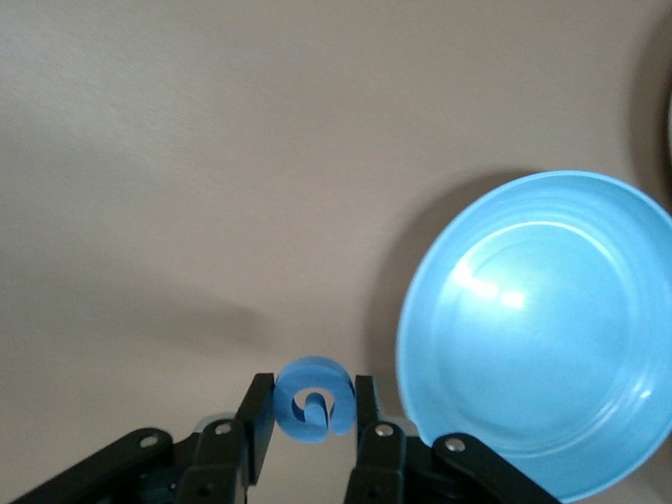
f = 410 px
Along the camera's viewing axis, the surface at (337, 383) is 15 cm out.
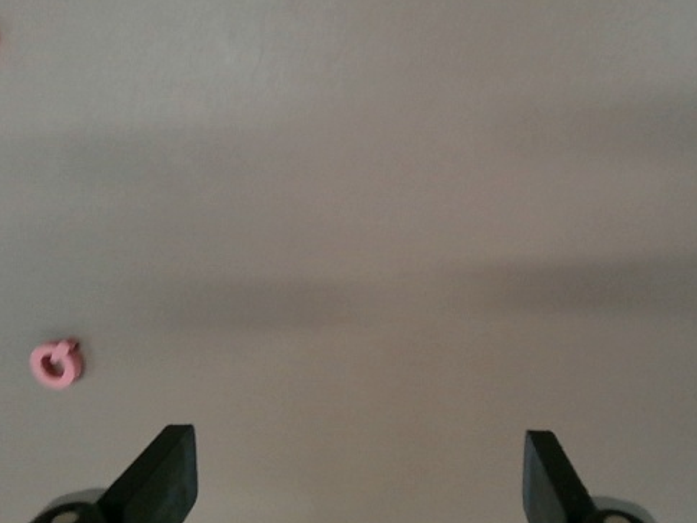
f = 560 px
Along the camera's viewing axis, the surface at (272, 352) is 37 cm out.
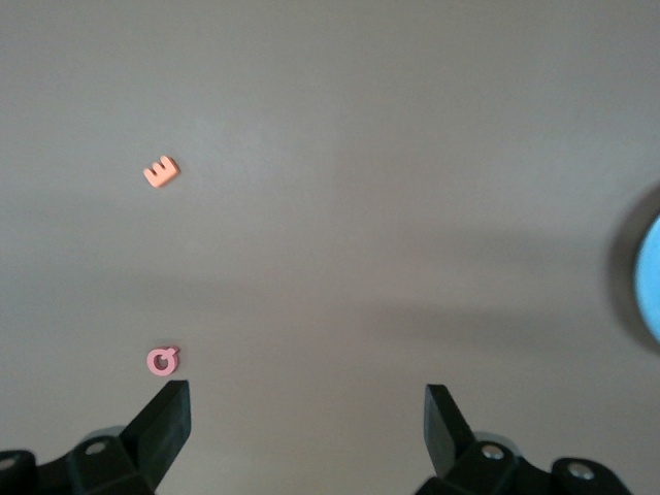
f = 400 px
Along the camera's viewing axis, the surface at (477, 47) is 37 cm out.
